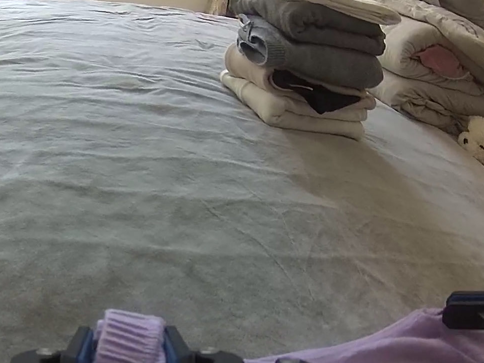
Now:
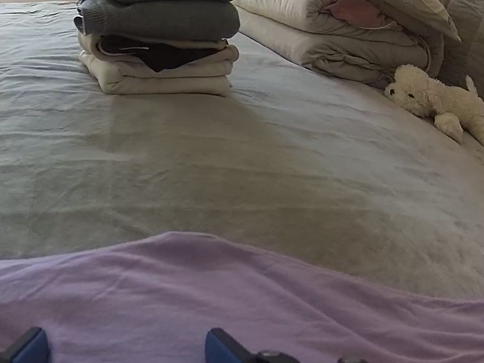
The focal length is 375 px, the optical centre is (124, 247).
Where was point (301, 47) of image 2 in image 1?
[391, 88]
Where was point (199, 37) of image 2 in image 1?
[349, 84]
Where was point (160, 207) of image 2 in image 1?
[381, 259]
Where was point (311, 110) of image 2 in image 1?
[420, 161]
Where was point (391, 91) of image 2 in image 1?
[465, 140]
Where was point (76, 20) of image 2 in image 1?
[242, 45]
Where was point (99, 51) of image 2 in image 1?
[270, 84]
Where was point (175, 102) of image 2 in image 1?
[331, 145]
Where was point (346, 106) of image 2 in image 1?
[439, 156]
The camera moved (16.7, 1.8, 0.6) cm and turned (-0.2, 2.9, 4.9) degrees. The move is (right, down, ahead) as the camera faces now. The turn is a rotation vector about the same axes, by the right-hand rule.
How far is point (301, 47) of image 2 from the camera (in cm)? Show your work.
In image 1: (391, 88)
Lens distortion: too large to triangulate
Estimated depth ≈ 67.3 cm
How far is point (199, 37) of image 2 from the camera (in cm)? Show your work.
In image 1: (349, 84)
Lens distortion: too large to triangulate
Estimated depth ≈ 39.9 cm
